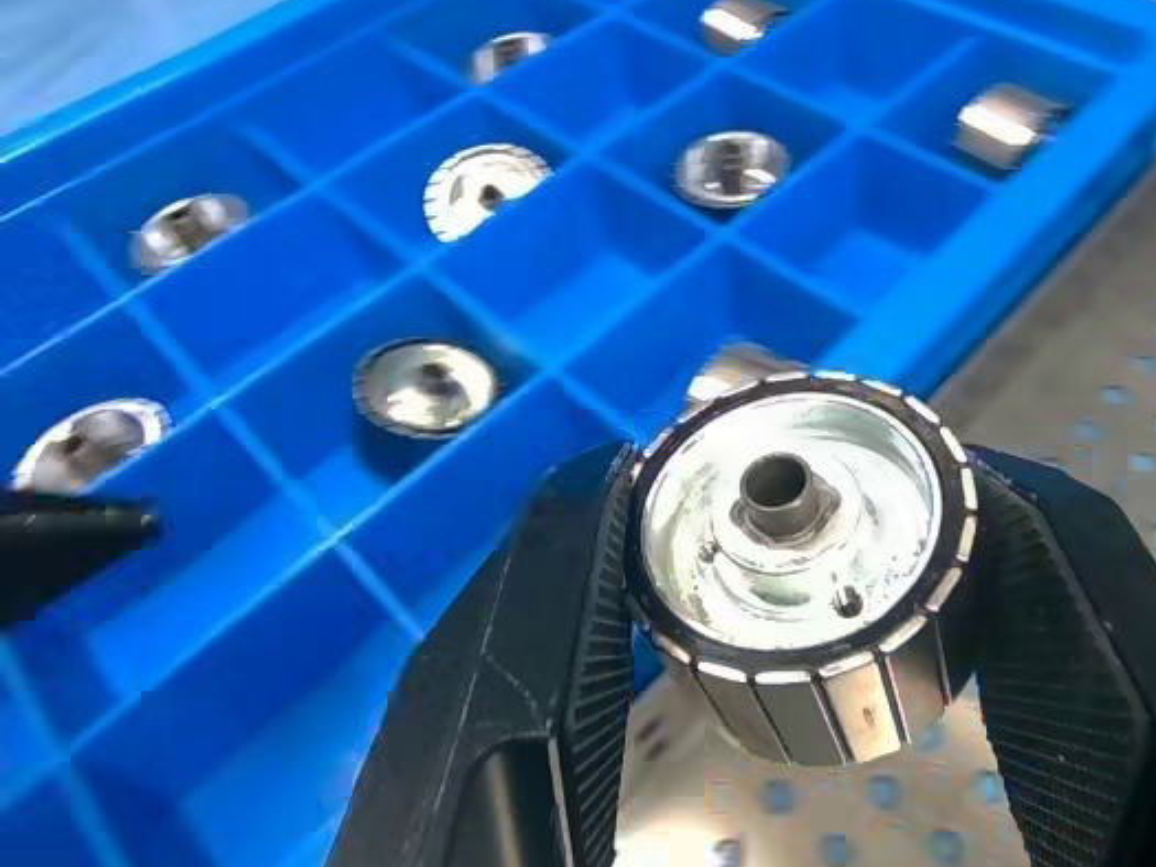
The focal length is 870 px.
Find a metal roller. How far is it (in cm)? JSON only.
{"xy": [798, 586], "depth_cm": 8.0}
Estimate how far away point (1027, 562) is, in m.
0.074
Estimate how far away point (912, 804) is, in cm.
17.6
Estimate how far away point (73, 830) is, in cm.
15.8
